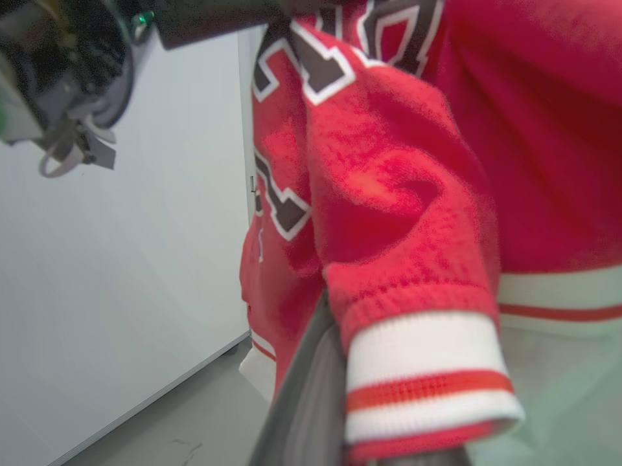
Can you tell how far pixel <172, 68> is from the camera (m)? I'd say 0.506 m.
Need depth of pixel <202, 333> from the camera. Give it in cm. Approximately 71.8 cm.
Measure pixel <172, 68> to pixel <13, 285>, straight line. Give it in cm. It comes to 37.2 cm.
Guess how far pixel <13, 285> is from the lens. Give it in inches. That's 17.3 in.
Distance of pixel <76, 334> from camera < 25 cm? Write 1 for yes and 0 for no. 0
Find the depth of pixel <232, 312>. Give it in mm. Approximately 774 mm.
